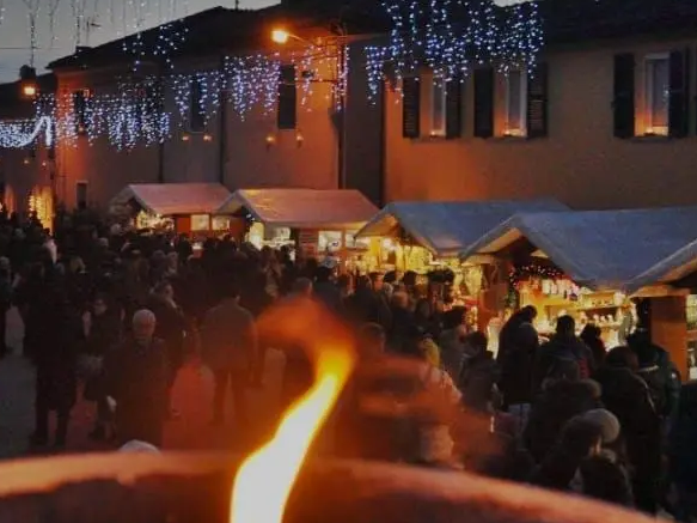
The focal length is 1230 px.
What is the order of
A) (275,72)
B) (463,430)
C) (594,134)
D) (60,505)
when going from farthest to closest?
1. (275,72)
2. (594,134)
3. (463,430)
4. (60,505)

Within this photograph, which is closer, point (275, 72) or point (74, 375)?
point (74, 375)

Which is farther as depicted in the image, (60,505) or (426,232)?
(426,232)

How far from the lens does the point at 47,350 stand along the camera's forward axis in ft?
41.5

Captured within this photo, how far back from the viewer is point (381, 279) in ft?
58.9

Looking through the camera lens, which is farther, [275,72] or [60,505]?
[275,72]

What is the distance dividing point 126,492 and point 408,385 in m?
6.98

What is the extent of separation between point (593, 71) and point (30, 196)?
34746 mm

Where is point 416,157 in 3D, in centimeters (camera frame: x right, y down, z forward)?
(137, -209, 2466)

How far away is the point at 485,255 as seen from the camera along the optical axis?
1537 centimetres

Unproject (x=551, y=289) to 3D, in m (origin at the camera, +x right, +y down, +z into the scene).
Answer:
(2.58, 0.35, 15.54)

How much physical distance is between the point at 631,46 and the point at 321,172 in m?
11.6

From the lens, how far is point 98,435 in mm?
13126

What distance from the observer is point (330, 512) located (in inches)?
61.2

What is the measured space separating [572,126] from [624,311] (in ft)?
16.1

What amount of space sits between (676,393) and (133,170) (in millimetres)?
31251

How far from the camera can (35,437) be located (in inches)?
523

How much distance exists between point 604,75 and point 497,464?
13.1m

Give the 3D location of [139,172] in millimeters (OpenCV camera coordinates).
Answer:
(-6573, -2793, 39189)

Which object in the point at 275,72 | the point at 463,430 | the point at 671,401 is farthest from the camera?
the point at 275,72

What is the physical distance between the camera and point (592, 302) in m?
15.8

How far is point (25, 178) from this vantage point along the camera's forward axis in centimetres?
5092

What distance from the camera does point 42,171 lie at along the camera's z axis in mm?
48365
